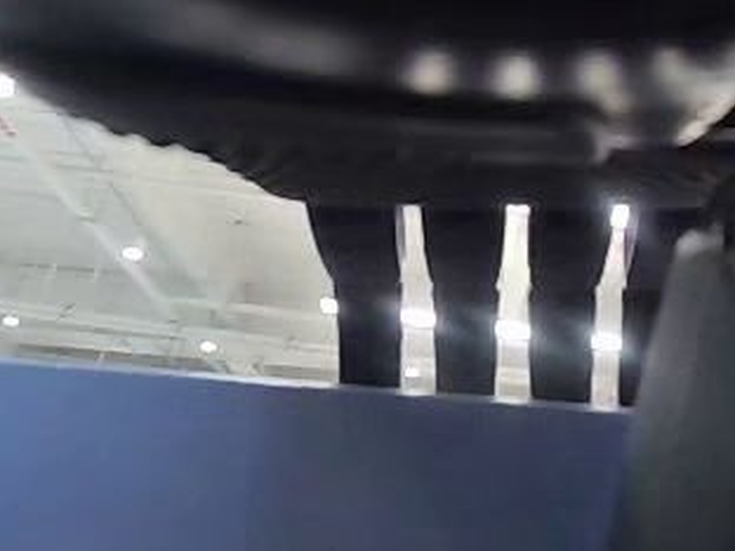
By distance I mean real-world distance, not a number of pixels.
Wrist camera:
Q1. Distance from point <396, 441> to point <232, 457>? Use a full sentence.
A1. The estimated distance from point <396, 441> to point <232, 457> is 2.3cm.

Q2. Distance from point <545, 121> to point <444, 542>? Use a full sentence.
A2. The estimated distance from point <545, 121> to point <444, 542> is 5.8cm.

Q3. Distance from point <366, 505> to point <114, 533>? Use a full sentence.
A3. The estimated distance from point <366, 505> to point <114, 533> is 3.4cm.

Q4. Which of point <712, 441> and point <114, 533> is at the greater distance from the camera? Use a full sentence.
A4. Seen from the camera, of point <712, 441> and point <114, 533> the further one is point <114, 533>.

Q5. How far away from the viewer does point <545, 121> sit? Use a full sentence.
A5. From the viewpoint of this photo, point <545, 121> is 5.5cm away.

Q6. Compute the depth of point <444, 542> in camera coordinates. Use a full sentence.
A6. Looking through the camera, point <444, 542> is about 8.8cm away.

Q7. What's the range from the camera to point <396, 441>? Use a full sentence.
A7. The camera is separated from point <396, 441> by 9.8cm.

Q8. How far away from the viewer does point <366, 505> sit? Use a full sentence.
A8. Relative to the camera, point <366, 505> sits at a depth of 9.3cm.

